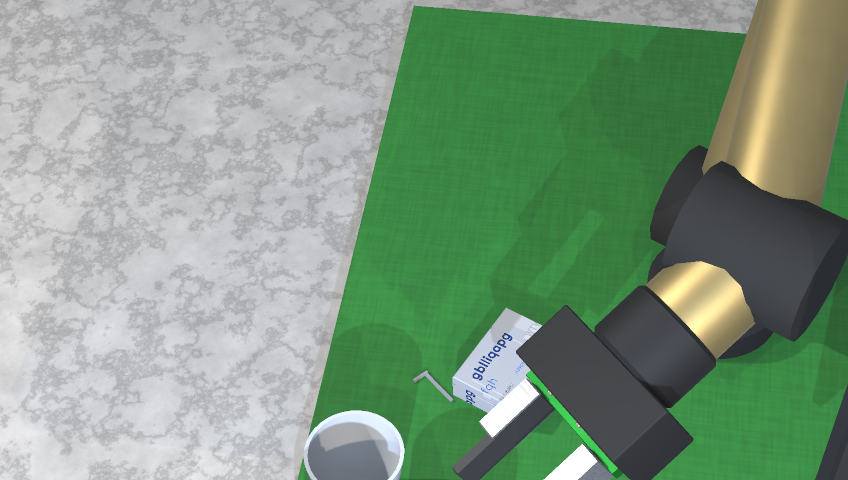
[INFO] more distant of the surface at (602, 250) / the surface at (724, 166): The surface at (602, 250).
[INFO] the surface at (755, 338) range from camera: 122 cm.
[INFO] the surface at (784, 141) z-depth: 96 cm.
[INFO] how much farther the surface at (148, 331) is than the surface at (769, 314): 123 cm.
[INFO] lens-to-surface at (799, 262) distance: 92 cm.
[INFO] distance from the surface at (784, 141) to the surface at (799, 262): 9 cm.
